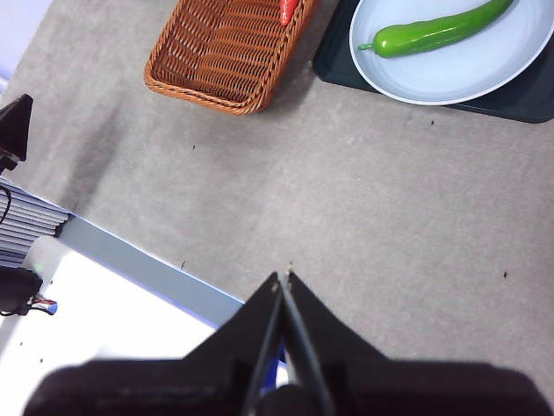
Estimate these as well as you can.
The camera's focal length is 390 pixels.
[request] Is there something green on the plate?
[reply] Yes, a long green pepper is on the plate.
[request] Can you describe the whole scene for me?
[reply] A grey surface has a brown woven basket with something red in it, and next to it a pale plate on a dark tray holding a long green pepper. The dark gripper reaches in from the bottom of the view. Past the edge of the surface on the left are a bright white area and some dark equipment with cables.
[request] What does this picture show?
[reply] It shows a robot gripper above a grey surface with a woven basket and a plate holding a green pepper on a dark tray.
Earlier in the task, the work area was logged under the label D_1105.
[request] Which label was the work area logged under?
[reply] The work area was logged under the label D_1105.
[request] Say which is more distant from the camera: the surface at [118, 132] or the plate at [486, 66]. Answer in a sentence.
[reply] The more distant is the surface at [118, 132].
